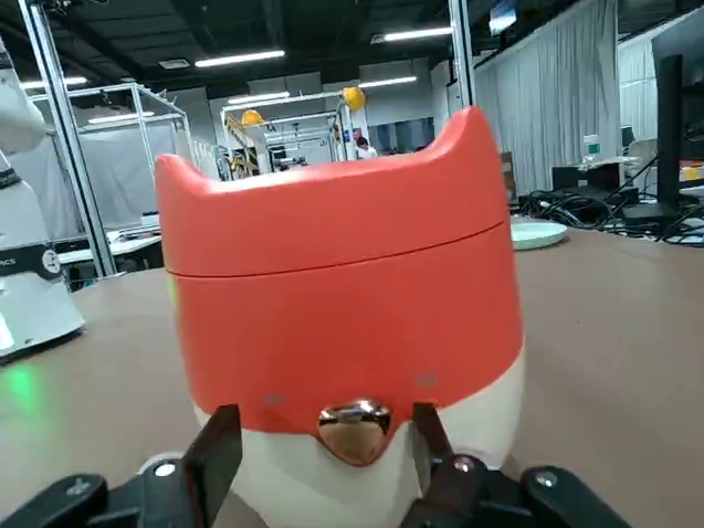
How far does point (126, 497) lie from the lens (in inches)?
3.89

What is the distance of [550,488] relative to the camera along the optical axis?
0.09 metres

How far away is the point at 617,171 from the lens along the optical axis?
1046mm

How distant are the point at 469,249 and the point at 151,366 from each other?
43.2 cm

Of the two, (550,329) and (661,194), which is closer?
(550,329)

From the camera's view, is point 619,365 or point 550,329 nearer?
point 619,365

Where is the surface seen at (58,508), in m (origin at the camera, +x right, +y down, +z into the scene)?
(-0.063, 0.052, 0.091)

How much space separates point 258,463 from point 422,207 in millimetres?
117

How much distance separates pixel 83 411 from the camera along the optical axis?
0.39 m

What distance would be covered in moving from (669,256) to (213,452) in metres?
0.67

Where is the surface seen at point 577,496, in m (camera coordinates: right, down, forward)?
(0.048, 0.050, 0.090)

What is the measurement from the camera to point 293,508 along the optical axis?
0.17 metres

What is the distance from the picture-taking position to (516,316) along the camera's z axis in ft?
0.62

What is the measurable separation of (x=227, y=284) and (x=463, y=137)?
0.331ft

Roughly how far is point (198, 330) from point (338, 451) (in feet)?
0.23

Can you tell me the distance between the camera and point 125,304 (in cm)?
82.0

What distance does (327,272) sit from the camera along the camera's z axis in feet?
0.47

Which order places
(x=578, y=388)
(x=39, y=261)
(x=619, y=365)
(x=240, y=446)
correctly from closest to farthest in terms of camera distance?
(x=240, y=446) < (x=578, y=388) < (x=619, y=365) < (x=39, y=261)

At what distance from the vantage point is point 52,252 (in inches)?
24.77

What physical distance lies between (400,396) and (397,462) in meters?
0.03

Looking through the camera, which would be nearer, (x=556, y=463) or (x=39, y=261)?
(x=556, y=463)

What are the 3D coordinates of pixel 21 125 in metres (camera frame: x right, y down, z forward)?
(-0.484, -0.203, 0.624)

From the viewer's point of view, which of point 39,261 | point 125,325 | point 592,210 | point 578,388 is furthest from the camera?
point 592,210
